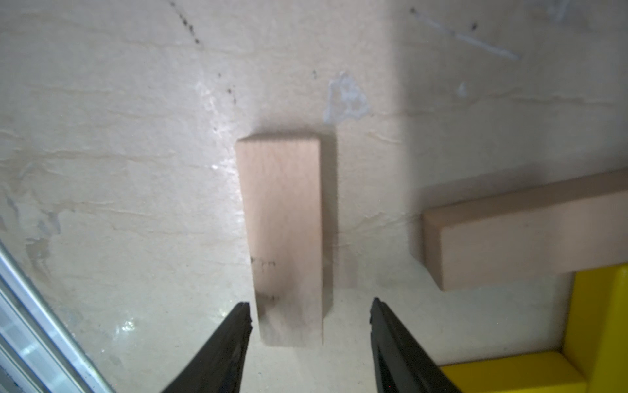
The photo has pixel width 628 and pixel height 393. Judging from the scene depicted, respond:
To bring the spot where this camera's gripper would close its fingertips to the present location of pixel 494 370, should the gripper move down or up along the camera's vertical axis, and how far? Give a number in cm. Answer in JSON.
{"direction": "down", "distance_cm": 3.4}

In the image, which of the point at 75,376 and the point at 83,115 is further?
the point at 75,376

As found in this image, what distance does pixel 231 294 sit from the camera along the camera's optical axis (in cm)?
11.2

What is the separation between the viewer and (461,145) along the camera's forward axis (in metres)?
0.09

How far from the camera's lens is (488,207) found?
0.09 meters

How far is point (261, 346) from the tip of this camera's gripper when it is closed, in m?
0.05

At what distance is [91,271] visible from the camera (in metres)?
0.11

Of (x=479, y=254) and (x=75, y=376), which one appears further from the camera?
(x=75, y=376)

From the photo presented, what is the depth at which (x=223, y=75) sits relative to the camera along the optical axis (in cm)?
8.1

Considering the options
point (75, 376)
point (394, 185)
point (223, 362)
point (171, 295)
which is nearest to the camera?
point (223, 362)

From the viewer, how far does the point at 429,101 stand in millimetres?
82

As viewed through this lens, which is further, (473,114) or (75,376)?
(75,376)

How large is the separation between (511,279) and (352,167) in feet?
0.25

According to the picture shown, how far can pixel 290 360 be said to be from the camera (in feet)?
0.41

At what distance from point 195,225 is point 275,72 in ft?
0.23

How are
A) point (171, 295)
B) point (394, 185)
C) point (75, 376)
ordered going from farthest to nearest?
1. point (75, 376)
2. point (171, 295)
3. point (394, 185)

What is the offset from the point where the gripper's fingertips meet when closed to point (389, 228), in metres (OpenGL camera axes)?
(0.034, 0.037, -0.003)

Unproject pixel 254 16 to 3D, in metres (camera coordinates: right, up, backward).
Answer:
(-0.019, 0.057, -0.075)

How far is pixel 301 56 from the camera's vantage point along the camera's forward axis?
7.8 centimetres

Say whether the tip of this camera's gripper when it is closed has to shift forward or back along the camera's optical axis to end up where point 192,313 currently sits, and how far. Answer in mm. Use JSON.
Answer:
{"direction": "forward", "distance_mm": 22}

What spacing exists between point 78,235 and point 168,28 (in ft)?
0.32

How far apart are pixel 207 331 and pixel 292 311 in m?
0.06

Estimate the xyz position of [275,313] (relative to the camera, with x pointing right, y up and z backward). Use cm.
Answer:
(-1.5, -4.6, -9.2)

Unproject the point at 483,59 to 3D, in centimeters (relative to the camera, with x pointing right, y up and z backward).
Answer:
(6.1, 4.4, -7.7)

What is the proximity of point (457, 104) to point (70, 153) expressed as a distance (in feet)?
0.51

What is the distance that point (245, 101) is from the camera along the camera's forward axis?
0.08m

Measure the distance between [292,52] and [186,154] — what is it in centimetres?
5.6
